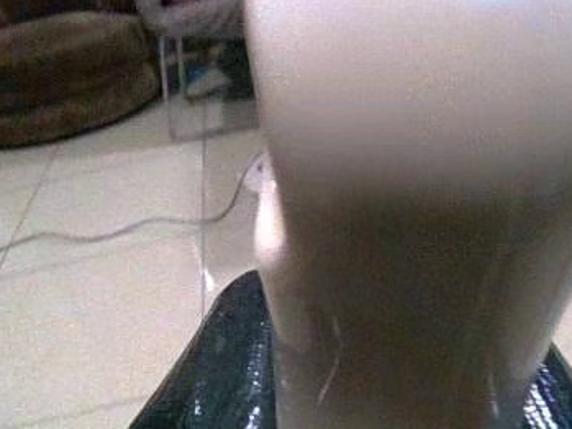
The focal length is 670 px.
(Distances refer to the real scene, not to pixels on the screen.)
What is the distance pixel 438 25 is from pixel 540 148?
0.040 feet

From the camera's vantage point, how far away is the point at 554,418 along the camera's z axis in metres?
0.061

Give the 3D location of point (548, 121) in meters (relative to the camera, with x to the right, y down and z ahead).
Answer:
(0.020, -0.007, 0.050)

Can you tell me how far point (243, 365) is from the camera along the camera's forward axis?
0.064m

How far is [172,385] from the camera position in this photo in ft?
0.229

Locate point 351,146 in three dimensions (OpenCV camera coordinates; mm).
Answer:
(5, -5, 51)

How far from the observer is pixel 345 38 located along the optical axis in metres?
0.050

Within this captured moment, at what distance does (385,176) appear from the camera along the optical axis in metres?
0.051

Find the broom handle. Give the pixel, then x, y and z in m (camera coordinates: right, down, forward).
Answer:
[430,169], at (0.011, -0.003, 0.050)

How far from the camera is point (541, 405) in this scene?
2.44 inches

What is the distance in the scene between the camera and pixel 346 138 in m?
0.051

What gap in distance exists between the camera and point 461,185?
5.1 centimetres
